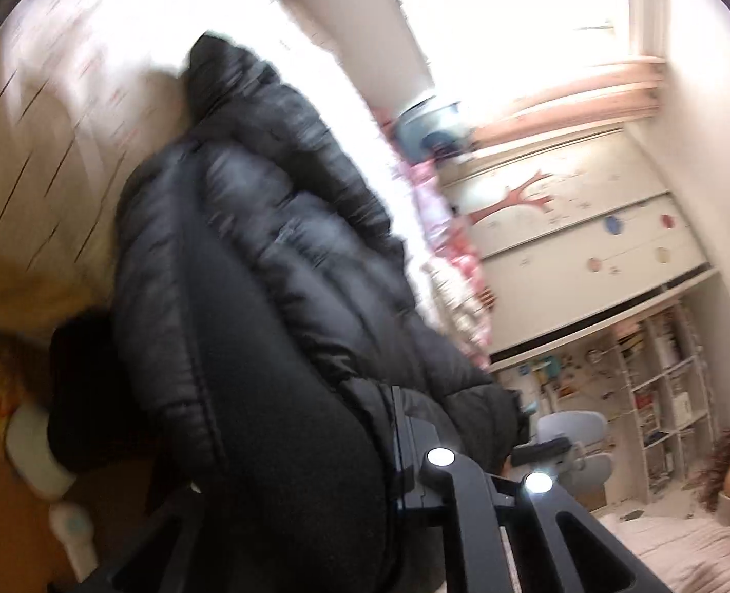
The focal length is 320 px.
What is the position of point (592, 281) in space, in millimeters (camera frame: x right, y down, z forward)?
(1238, -110, 1408)

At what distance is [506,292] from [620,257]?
754 millimetres

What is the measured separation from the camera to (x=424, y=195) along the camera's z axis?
1283mm

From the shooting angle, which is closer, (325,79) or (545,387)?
(325,79)

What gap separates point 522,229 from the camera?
164.3cm

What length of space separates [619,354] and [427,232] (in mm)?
1445

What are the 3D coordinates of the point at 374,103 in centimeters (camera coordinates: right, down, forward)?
(4.3, -97.3, 138.4)

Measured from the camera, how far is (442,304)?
0.95 meters

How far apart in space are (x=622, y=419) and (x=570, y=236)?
47.60 inches

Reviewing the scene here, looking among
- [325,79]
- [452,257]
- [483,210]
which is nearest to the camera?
[325,79]

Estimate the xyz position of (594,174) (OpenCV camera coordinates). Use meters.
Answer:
(1.425, -0.804, 1.498)

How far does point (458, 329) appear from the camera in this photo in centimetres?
96.3

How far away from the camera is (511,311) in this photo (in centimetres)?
157.6

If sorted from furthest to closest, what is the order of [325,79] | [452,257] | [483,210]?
[483,210] > [452,257] > [325,79]

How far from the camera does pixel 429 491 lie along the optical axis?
2.93 inches

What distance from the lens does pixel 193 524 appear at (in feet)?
0.18

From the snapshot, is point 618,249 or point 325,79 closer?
point 325,79

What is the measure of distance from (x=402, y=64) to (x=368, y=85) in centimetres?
20.2

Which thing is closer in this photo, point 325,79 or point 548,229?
point 325,79

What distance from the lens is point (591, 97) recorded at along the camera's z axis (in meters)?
1.15

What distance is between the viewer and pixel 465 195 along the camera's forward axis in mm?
1832

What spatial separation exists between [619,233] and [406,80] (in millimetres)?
1442

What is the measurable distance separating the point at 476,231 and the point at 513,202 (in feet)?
0.99
